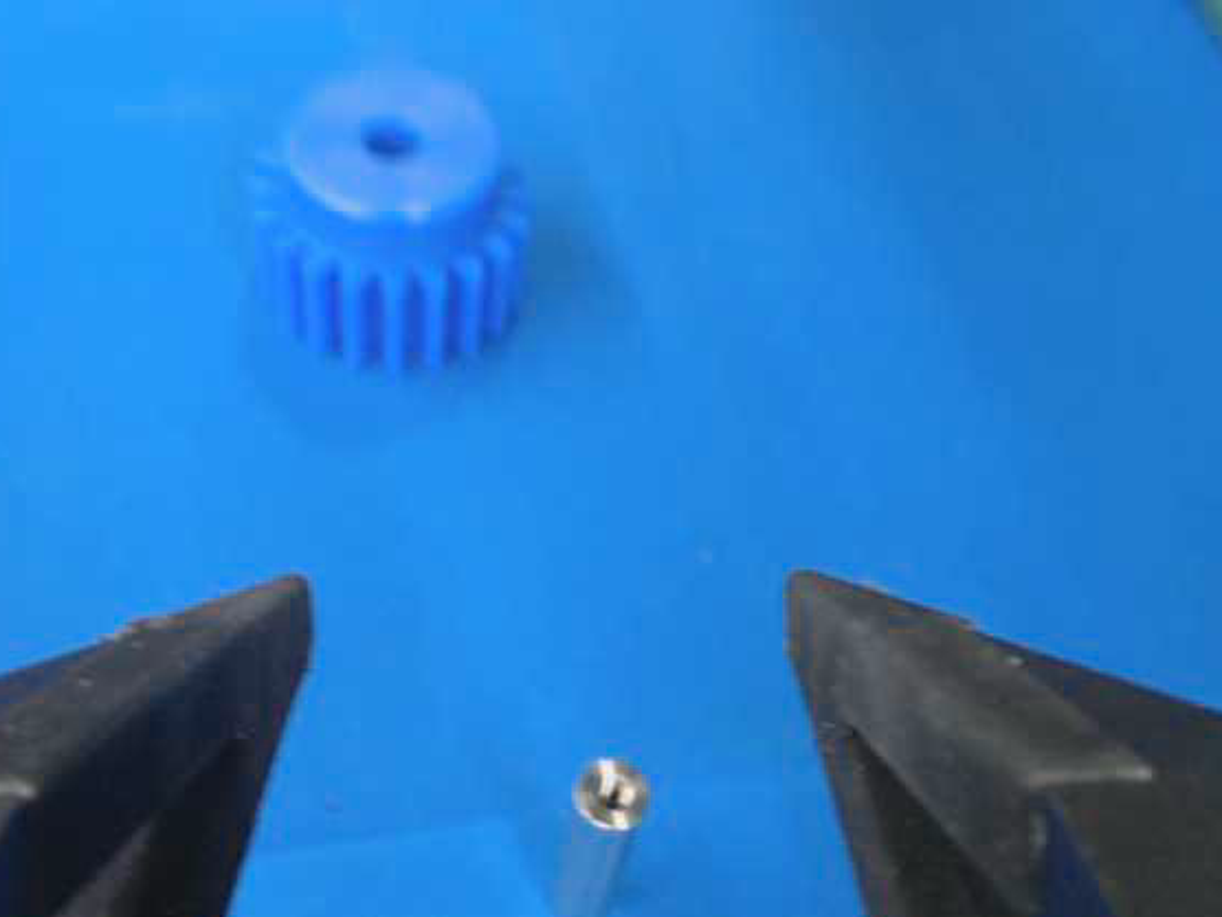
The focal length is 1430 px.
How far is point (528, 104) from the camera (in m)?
0.397
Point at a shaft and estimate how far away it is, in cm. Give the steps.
Pixel: (596, 841)
Endpoints: (569, 830), (627, 853)
Size in the image = √((627 - 569)² + (853 - 830)²) = 62 px
True size ≈ 1.0 cm
Depth = focal length × true size / size in the image = 1430 × 1.0 / 62 = 23.1 cm
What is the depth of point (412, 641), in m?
0.293
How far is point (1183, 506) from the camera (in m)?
0.333
